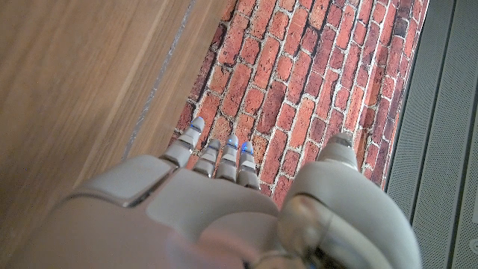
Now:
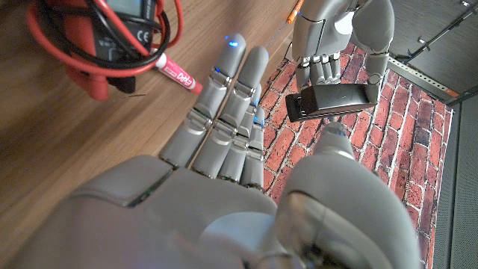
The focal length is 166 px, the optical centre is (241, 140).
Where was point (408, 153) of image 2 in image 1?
[386, 48]
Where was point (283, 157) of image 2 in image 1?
[270, 71]
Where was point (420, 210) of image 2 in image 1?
[390, 100]
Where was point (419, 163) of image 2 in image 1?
[395, 56]
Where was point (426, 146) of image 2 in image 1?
[403, 37]
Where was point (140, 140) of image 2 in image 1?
[111, 43]
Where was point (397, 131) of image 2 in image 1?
[379, 25]
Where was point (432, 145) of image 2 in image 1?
[408, 35]
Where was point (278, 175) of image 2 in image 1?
[268, 92]
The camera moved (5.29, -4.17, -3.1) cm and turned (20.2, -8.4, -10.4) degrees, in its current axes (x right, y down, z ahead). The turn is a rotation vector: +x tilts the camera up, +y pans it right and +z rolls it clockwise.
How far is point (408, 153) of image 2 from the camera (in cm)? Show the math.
Same point in image 1: (386, 48)
Lens distortion: small, but non-square pixels can throw off triangulation
Estimated depth ≈ 71.5 cm
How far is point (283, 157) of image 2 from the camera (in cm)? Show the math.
Same point in image 1: (270, 71)
Lens distortion: small, but non-square pixels can throw off triangulation
Estimated depth ≈ 64.4 cm
